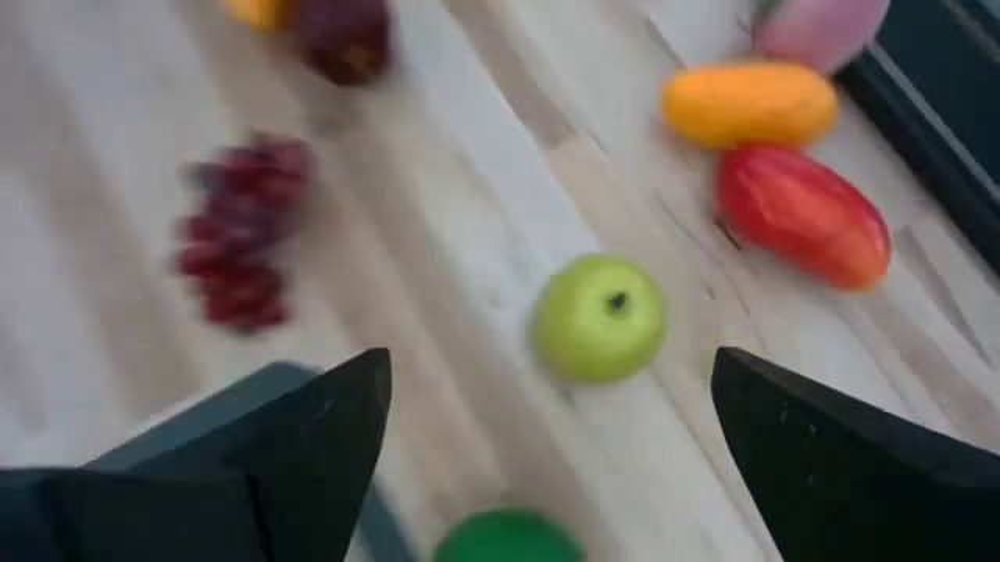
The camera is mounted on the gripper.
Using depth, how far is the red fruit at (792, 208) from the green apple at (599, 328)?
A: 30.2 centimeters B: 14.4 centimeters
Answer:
B
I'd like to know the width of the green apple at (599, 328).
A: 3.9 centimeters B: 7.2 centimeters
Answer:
B
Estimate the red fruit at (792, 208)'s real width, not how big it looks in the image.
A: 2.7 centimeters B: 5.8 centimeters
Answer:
B
